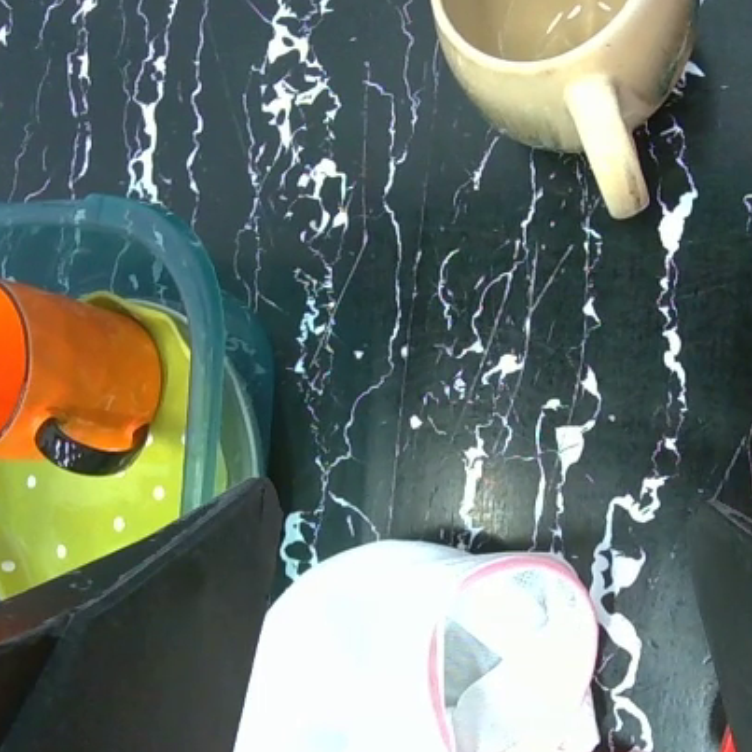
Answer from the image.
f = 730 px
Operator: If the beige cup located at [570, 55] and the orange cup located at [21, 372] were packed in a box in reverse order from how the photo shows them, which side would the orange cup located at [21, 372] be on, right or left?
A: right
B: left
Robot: A
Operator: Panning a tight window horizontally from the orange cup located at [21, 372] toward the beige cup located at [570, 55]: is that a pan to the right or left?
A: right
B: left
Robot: A
